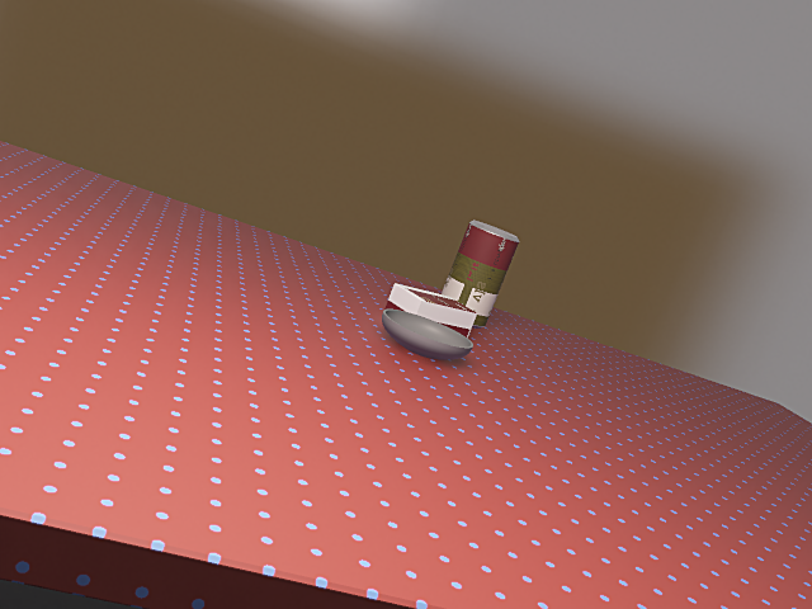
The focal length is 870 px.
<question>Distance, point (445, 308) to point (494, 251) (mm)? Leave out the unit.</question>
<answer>136</answer>
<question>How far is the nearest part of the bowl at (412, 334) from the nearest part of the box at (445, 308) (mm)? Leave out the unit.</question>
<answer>41</answer>
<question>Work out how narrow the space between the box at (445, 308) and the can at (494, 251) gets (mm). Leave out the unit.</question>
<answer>45</answer>
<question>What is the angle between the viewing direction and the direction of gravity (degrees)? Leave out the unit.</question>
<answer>80</answer>
